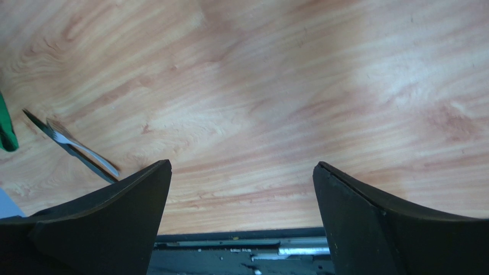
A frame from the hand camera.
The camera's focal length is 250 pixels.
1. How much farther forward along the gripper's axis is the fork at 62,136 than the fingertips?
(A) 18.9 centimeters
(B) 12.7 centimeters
(A) 18.9 centimeters
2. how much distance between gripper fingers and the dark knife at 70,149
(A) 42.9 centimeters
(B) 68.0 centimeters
(A) 42.9 centimeters
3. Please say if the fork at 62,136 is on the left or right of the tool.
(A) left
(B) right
(A) left
